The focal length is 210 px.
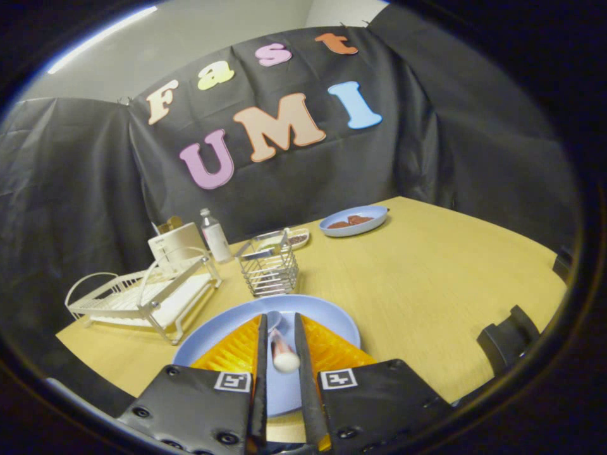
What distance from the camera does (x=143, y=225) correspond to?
0.909 metres

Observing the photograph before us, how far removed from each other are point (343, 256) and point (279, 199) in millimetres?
626

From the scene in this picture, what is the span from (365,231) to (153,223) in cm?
110.8

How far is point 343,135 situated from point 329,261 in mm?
703

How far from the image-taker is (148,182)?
914 millimetres

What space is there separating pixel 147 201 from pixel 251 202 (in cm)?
64.6

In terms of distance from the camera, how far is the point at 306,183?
3.022ft

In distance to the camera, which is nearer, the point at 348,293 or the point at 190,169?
the point at 348,293

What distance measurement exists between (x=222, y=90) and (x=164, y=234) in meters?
0.918

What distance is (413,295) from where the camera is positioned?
8.81 inches

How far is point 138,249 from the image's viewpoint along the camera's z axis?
2.756 feet

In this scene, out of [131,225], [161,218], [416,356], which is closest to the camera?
[416,356]

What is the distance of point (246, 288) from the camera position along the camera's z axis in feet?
1.207

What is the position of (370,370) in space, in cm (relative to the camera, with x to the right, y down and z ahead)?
(3.0, 6.6, 6.2)

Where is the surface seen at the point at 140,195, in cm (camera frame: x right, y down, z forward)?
(-93.3, -22.9, 91.6)

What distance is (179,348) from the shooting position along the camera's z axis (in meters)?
0.163

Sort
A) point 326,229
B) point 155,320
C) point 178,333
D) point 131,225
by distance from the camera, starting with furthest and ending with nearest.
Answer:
point 131,225, point 326,229, point 178,333, point 155,320

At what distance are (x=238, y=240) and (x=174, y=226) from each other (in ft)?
1.360

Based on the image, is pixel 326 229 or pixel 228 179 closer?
pixel 326 229

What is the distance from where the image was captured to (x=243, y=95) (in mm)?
816

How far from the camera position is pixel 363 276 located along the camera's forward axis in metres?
0.311

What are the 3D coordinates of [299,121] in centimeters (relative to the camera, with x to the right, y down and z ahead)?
(-0.6, -56.4, 83.8)

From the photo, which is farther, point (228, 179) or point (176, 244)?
point (228, 179)
